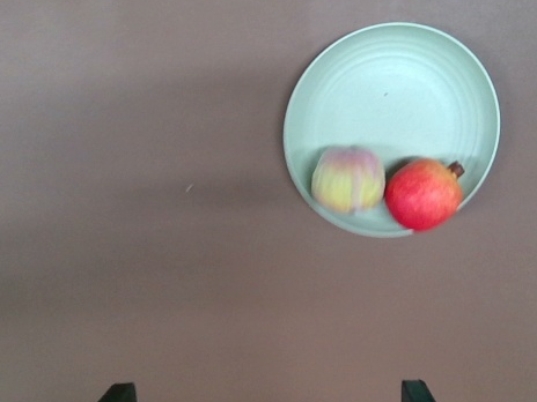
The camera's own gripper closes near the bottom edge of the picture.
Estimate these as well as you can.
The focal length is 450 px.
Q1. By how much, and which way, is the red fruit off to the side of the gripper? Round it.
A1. 0.14 meters to the right

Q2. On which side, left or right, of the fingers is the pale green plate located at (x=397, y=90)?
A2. right

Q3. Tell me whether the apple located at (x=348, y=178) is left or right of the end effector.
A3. right

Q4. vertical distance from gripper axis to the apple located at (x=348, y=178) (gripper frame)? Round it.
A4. 0.07 meters up

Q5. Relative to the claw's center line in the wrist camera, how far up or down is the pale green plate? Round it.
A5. 0.17 meters up

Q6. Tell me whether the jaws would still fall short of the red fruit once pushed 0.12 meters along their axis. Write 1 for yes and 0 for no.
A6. 1

